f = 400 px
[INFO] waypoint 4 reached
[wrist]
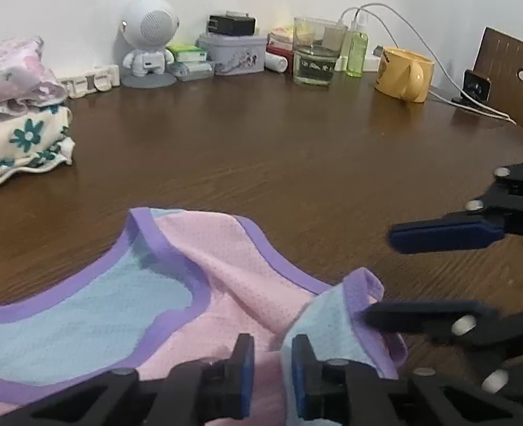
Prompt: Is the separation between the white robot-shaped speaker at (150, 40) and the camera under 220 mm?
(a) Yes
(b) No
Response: b

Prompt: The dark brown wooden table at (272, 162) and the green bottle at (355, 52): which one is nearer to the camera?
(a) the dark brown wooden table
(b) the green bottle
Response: a

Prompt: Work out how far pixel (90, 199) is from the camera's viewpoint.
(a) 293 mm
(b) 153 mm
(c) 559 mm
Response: a

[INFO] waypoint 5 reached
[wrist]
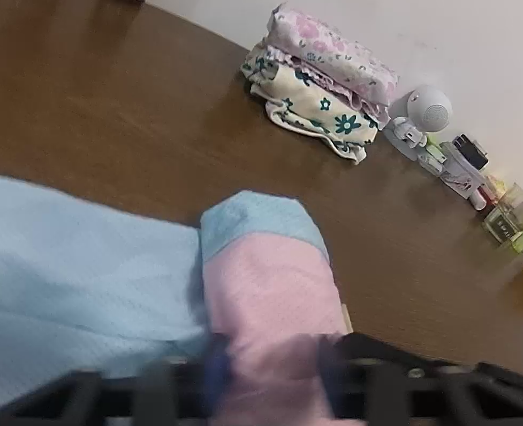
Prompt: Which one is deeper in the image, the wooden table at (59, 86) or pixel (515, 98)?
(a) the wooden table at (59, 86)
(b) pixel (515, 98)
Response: b

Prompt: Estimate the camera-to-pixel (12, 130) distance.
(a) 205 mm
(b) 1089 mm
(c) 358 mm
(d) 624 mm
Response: a

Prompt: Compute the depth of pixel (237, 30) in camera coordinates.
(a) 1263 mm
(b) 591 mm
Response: b

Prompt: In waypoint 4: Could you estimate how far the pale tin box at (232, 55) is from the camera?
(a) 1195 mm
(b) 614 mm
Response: b

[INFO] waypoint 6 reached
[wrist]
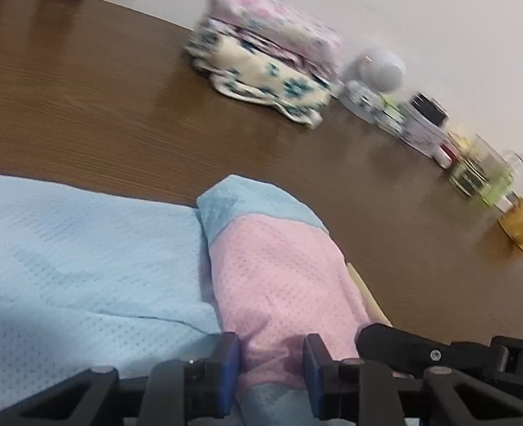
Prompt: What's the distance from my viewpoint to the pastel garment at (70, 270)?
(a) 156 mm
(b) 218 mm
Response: a

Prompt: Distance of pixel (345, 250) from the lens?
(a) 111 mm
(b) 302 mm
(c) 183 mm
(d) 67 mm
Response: b

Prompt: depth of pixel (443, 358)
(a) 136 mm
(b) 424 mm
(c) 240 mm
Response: a

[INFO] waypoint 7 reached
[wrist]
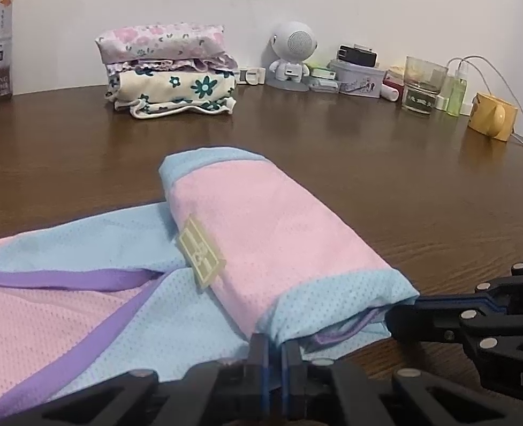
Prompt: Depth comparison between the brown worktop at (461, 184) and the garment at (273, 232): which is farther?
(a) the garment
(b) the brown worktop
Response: b

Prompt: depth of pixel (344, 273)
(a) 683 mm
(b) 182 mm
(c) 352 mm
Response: b

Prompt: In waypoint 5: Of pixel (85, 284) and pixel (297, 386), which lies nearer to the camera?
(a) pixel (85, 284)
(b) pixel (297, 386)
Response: b

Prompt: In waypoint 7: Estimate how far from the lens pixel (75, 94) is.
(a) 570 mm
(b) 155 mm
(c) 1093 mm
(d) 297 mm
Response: a

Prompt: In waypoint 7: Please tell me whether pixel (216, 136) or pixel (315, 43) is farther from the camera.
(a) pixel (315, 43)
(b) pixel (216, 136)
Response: a

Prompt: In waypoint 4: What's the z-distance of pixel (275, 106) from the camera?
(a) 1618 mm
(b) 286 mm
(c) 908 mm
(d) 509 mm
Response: d

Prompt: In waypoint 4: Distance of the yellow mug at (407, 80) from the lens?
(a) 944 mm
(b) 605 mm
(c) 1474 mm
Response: b

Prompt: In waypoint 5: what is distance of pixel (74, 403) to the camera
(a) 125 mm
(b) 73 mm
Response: b

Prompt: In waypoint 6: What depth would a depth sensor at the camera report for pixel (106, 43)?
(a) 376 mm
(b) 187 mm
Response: a

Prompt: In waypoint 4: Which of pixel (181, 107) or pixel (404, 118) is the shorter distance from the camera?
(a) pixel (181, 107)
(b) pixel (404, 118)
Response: a

